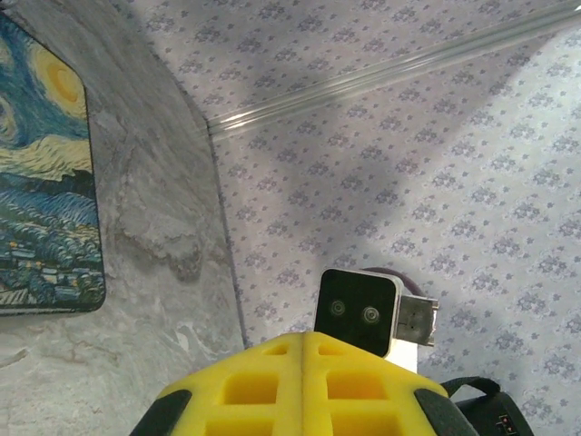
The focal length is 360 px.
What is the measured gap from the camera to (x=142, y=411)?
35.3cm

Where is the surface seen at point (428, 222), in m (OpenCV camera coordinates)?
(0.285, 0.008, 0.726)

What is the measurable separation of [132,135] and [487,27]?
0.808 m

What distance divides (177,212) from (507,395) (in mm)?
474

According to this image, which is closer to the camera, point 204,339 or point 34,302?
point 34,302

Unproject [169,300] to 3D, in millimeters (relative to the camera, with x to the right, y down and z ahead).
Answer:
(-153, 105, 457)

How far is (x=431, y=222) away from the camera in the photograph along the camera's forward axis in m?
0.724

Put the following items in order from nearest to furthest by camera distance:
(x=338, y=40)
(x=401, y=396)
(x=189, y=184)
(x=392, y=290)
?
(x=401, y=396) < (x=392, y=290) < (x=189, y=184) < (x=338, y=40)

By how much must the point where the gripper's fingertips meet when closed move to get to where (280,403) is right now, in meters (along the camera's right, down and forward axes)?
(-0.003, -0.003, -0.034)

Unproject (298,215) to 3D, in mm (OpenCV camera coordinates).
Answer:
(21, -5, 780)

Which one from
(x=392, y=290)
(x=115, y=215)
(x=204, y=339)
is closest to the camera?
(x=392, y=290)

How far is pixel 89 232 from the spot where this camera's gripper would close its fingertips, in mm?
192

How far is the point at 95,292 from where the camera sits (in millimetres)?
222

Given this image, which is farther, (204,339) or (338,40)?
(338,40)

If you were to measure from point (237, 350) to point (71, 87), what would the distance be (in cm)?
50.7

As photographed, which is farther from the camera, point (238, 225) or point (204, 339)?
point (238, 225)

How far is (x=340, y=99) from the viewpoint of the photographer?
2.817 ft

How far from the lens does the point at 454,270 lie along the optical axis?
0.690 metres

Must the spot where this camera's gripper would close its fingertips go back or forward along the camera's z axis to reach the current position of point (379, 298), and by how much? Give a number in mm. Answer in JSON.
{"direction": "forward", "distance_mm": 66}

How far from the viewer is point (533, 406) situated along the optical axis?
0.608 meters

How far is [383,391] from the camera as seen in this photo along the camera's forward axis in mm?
64

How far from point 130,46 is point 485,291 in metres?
0.753

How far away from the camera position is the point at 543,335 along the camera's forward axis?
640 mm

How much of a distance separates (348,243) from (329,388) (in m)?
0.677

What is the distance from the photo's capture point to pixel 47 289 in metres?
0.187

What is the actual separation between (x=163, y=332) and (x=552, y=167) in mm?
784

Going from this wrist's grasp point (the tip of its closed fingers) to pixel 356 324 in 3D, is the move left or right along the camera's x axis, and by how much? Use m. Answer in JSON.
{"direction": "right", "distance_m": 0.029}
